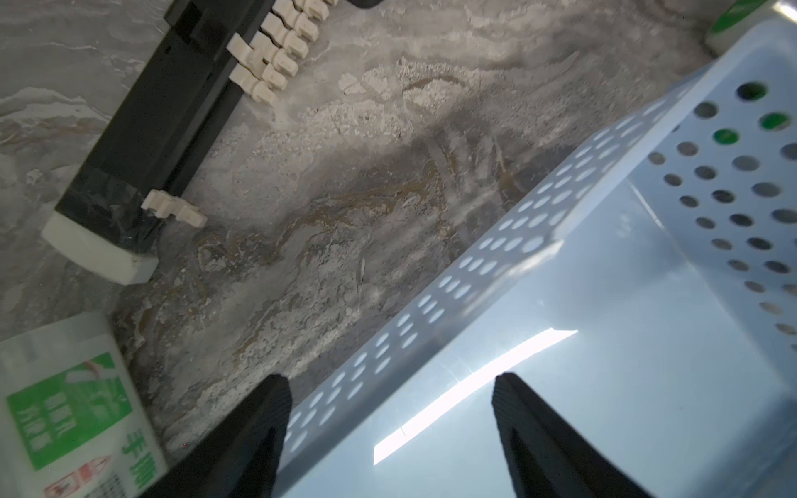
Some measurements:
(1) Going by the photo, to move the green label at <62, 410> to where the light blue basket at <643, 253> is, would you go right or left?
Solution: right
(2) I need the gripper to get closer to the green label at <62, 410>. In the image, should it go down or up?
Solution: down
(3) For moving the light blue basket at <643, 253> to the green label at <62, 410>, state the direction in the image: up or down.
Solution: down
